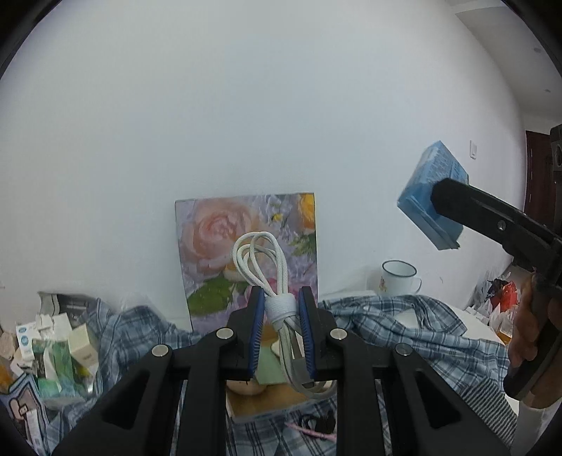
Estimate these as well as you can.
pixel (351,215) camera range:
0.546 meters
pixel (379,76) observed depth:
0.455 meters
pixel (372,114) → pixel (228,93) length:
0.380 meters
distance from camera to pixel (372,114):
0.484 meters
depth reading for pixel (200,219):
0.409 meters
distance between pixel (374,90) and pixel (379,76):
0.064 meters
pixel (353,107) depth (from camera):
0.462 meters
